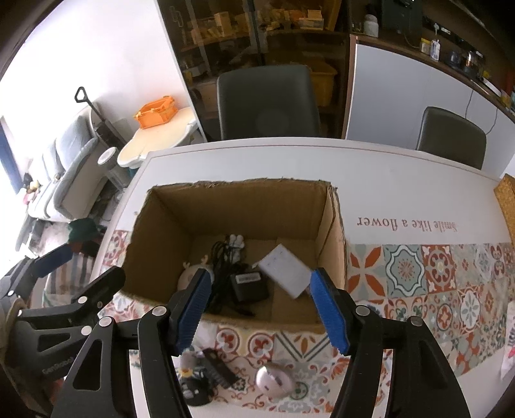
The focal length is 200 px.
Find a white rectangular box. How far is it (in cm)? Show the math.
Pixel: (284, 271)
Edges: (268, 253), (306, 288)
Size in pixels = √((306 − 268)² + (288 − 253)²) = 52 px
Real size ≈ 7.7 cm
Distance = focal length × real size ÷ size in pixels = 200 × 7.7 ÷ 52 = 29.6 cm
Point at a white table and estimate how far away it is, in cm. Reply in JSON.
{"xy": [402, 179], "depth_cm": 37.5}
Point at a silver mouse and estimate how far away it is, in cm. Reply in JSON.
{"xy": [274, 379], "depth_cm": 20.4}
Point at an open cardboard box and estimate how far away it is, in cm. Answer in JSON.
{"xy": [161, 225], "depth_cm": 26.0}
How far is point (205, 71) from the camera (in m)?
0.826
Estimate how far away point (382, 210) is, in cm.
34.4
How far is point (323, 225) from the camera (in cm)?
25.0
